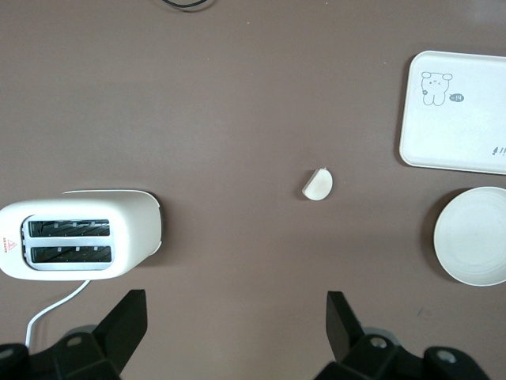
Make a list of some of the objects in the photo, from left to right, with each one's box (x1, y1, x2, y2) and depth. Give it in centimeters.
1. small white plastic piece: [0, 190, 162, 280], 49.2 cm
2. small white plastic piece: [302, 168, 333, 200], 57.8 cm
3. white rectangular tray: [400, 51, 506, 174], 59.2 cm
4. white plate: [434, 187, 506, 286], 61.6 cm

